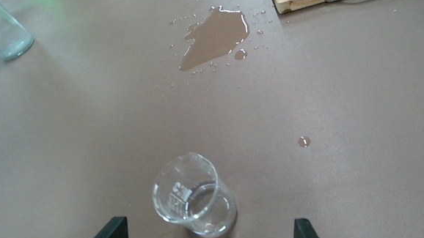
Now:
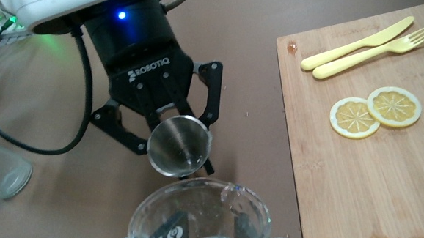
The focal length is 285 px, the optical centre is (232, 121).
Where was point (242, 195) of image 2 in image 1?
moved
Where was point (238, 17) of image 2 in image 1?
out of view
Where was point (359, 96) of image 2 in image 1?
out of view
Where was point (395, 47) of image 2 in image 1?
out of view
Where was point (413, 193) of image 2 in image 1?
out of view
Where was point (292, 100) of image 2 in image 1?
out of view
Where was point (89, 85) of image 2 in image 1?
out of view
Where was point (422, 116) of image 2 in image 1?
out of view
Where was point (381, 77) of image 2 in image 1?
out of view
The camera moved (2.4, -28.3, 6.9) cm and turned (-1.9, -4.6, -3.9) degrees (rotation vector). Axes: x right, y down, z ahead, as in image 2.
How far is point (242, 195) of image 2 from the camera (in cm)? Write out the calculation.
Same point in image 1: it moved, so can't triangulate
Depth by eye ≈ 12.5 cm
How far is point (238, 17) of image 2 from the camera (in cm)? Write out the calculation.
Same point in image 1: out of view, so can't triangulate
Depth by eye ≈ 56.7 cm
